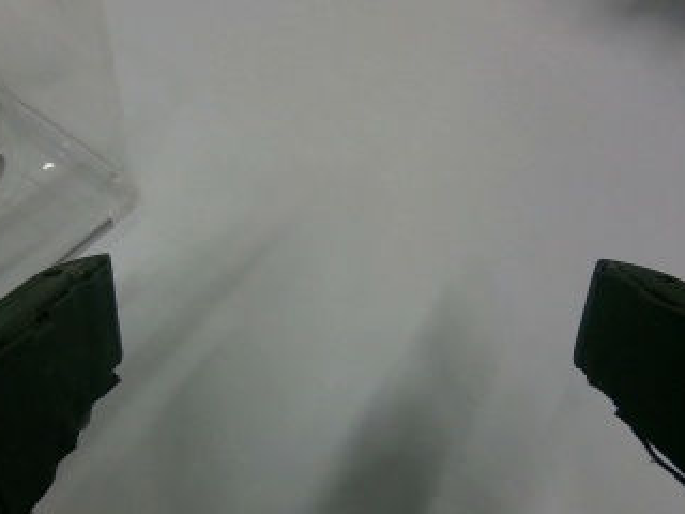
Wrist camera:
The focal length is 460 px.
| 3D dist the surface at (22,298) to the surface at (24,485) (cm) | 3 |
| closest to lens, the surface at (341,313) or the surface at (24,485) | surface at (24,485) |
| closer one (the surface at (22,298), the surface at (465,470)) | surface at (22,298) |
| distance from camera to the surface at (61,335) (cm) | 7 |
